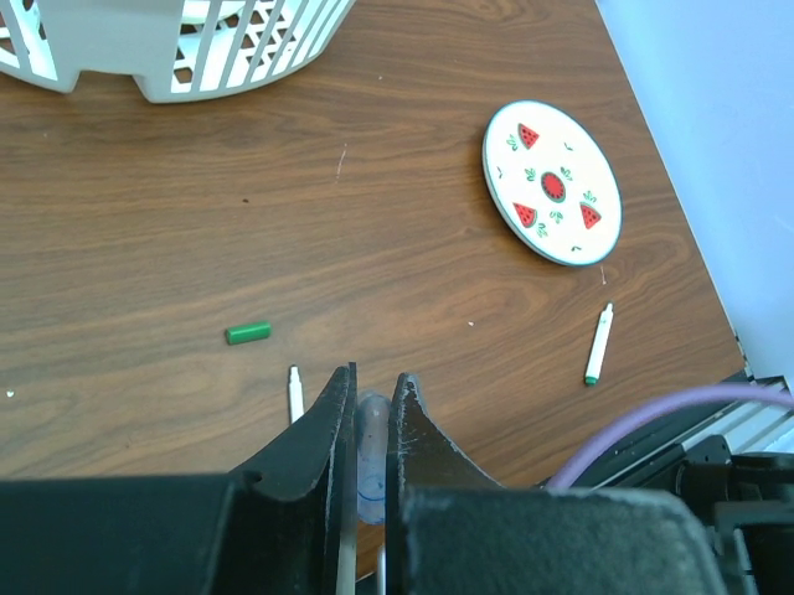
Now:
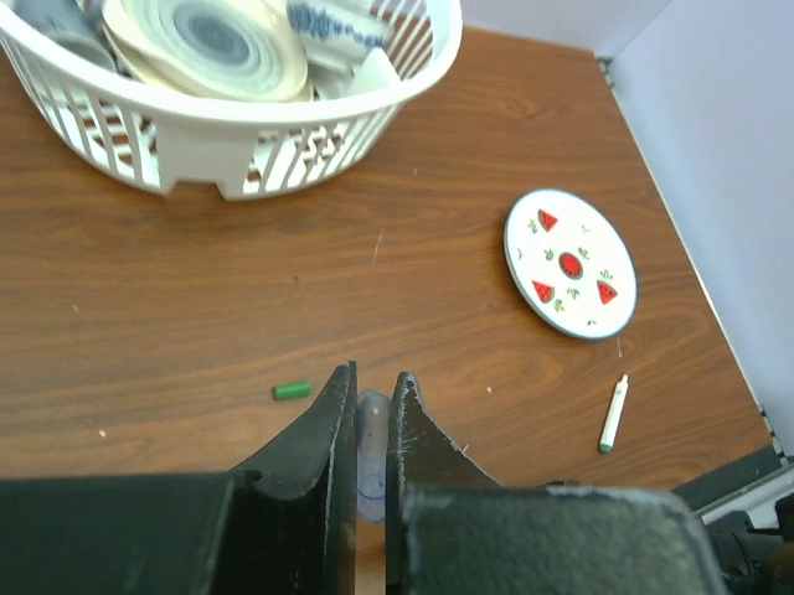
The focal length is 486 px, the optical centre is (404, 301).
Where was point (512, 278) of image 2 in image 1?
[493, 200]
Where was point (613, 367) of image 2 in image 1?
[597, 295]
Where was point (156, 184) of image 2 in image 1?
[53, 77]
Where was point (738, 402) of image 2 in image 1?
[716, 327]
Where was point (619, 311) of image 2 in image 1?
[604, 236]
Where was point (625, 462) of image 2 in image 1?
[611, 394]
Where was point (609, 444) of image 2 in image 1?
[595, 376]
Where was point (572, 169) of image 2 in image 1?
[552, 80]
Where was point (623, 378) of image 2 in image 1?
[608, 307]
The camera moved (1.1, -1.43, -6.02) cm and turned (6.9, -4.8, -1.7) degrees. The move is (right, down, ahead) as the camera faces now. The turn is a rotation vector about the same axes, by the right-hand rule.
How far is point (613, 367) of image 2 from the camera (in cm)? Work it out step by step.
Same point in image 1: (597, 295)
Lens distortion: small
With the camera's turn undone = (597, 295) rotated by (-6.9, 4.8, 1.7) degrees = (647, 361)
Shift in x = 647 - 613 = 34 px
Pixels from centre = 647 - 404 = 243 px
Depth = (focal length * move right - pixels from centre * move ahead) / shift = (486 * 1.1 - 243 * (-6.02)) / 34 = (534.6 - (-1462.86)) / 34 = 1997.46 / 34 = 58.7 cm
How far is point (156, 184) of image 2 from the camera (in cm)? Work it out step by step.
Same point in image 1: (53, 77)
Lens distortion: small
With the camera's turn undone = (53, 77) rotated by (-6.9, 4.8, 1.7) degrees = (131, 145)
Shift in y = 145 - 184 = -39 px
Pixels from centre = 145 - 301 = -156 px
Depth = (focal length * move down - pixels from centre * move ahead) / shift = (486 * (-1.43) - (-156) * (-6.02)) / (-39) = (-694.98 - 939.12) / (-39) = -1634.1 / (-39) = 41.9 cm
